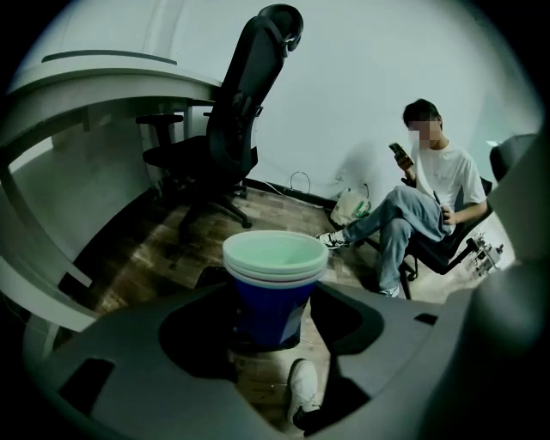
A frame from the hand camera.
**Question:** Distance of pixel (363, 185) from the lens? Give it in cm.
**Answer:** 109.3

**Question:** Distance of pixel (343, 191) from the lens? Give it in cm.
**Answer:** 102.5

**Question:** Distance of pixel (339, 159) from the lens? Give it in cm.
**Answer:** 98.5

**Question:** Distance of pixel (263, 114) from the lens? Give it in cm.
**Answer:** 81.8

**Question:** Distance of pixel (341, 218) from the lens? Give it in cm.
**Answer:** 102.1

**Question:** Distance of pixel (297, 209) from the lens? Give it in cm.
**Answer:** 116.9

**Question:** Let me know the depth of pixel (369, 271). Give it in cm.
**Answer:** 79.6

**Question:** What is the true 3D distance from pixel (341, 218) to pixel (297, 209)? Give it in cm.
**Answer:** 39.1

